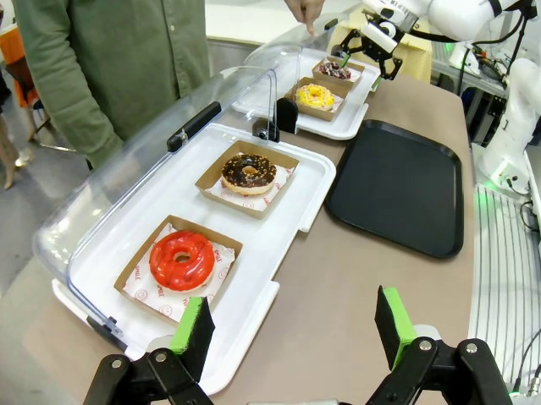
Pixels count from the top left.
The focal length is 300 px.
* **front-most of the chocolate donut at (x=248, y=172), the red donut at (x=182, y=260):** The red donut.
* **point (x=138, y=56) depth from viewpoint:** 514 millimeters.
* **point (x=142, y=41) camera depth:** 500 millimeters.
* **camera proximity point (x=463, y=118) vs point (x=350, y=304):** Point (x=350, y=304).
